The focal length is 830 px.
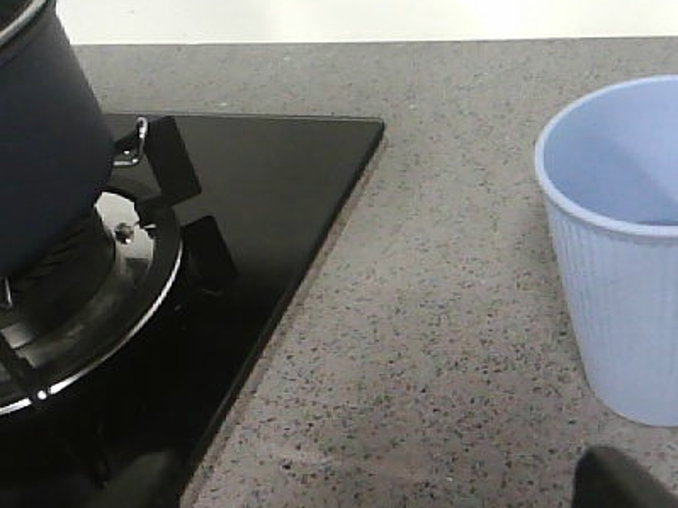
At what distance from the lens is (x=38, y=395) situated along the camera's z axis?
1.224 ft

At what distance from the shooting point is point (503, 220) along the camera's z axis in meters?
0.415

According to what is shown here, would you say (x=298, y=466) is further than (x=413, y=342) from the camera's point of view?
No

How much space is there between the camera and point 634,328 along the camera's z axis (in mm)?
261

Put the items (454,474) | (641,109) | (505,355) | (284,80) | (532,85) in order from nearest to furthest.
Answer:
(641,109)
(454,474)
(505,355)
(532,85)
(284,80)

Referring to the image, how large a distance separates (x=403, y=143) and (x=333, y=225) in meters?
0.076

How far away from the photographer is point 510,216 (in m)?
0.415

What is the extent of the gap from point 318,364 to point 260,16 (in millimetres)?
331

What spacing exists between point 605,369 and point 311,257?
17.3cm

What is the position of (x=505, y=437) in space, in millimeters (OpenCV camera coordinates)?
(64, 71, 316)

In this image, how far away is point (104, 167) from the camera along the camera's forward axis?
0.389m

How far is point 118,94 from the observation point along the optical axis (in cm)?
61.0

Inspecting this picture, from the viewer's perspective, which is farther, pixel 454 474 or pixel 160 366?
pixel 160 366

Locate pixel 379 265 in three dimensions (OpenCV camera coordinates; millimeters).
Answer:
(20, 6, 411)

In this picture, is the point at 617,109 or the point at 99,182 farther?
the point at 99,182

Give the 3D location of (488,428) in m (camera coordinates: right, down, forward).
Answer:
(0.059, 0.069, 0.321)

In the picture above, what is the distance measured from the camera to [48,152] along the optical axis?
35.0 centimetres

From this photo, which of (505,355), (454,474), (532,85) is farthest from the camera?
(532,85)

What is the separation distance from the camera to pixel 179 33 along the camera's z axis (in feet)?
2.127

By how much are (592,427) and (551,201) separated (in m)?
0.106

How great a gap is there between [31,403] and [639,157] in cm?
27.2

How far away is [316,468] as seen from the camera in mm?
327

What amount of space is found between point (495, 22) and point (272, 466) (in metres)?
0.346
